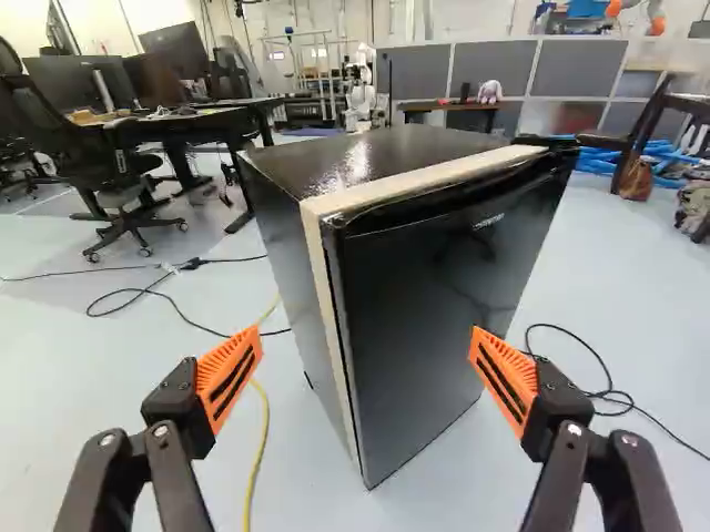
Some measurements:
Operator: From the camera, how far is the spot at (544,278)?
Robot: 146 cm
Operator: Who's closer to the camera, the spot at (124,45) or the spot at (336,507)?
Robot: the spot at (336,507)
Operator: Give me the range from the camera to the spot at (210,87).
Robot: 216 cm
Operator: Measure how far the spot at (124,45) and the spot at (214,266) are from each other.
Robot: 553 cm
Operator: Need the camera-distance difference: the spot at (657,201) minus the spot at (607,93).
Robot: -52 cm
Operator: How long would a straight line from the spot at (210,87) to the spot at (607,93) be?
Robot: 395 cm
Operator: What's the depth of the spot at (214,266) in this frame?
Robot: 162 cm
